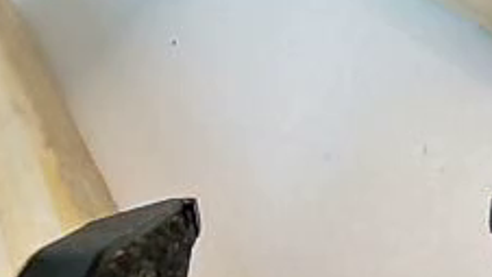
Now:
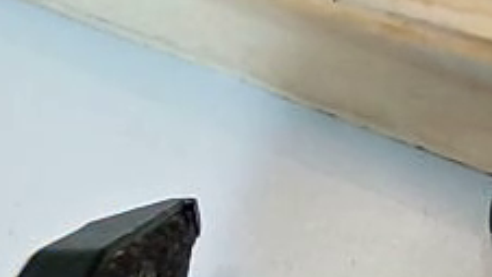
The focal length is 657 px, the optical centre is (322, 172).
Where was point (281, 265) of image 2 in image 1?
out of view
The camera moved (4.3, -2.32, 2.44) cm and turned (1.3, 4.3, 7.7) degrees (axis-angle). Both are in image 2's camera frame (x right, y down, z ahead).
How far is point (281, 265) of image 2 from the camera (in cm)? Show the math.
In image 1: out of view, so can't triangulate
Depth ≈ 10.8 cm
